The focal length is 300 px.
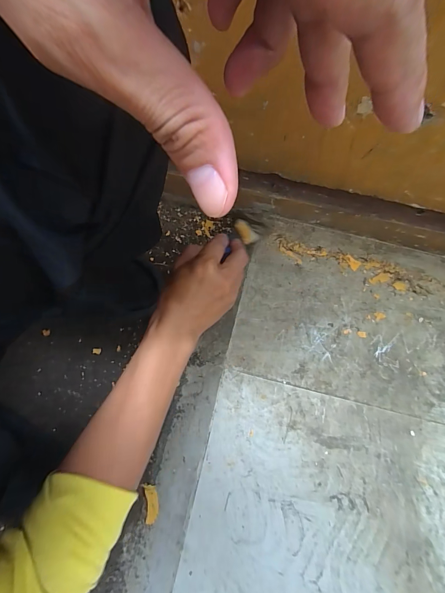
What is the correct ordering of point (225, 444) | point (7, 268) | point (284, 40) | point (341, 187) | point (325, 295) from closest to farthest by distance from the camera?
1. point (284, 40)
2. point (7, 268)
3. point (341, 187)
4. point (225, 444)
5. point (325, 295)

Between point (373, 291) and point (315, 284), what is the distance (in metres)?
0.087

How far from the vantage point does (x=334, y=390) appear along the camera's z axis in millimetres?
431

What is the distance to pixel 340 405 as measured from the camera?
16.83 inches

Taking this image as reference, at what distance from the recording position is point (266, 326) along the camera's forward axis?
452mm

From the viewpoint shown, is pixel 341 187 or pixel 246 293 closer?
pixel 341 187

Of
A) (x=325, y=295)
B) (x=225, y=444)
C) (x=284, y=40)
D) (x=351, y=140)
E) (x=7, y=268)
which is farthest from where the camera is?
(x=325, y=295)

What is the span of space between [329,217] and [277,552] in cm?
45.5

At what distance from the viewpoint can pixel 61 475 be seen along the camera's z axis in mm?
266

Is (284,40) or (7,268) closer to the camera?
(284,40)

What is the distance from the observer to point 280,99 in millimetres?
283

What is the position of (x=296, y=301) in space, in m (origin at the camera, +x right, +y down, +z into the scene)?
(0.111, 0.007, 0.460)

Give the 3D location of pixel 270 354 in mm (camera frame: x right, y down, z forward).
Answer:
(70, 84, 444)

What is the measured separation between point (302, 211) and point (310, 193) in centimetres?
3.0

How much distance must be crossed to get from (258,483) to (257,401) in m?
0.105

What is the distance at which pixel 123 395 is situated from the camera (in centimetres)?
29.6

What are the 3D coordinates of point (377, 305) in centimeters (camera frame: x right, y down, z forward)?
(23.2, 1.3, 45.6)

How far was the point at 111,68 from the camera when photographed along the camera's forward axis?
0.231 feet

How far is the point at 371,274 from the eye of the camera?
46.5cm

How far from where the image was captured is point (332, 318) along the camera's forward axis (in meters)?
0.452

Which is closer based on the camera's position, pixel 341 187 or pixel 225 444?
pixel 341 187

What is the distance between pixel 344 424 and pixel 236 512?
185 mm

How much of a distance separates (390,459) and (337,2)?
19.32 inches
